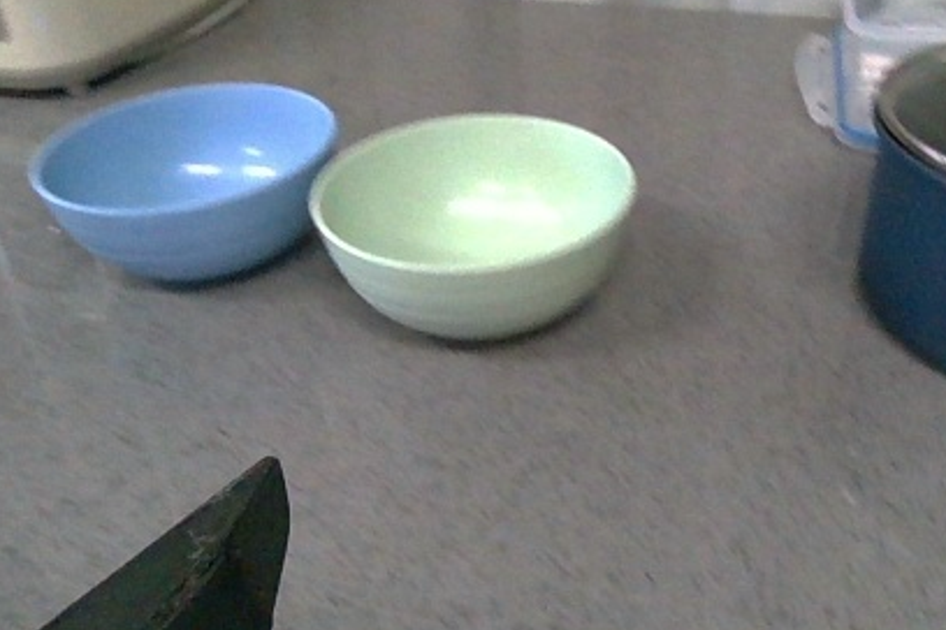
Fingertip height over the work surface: 160 mm
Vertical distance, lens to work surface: 234 mm
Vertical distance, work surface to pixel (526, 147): 47 mm
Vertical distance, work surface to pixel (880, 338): 0 mm
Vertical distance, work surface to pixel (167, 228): 49 mm
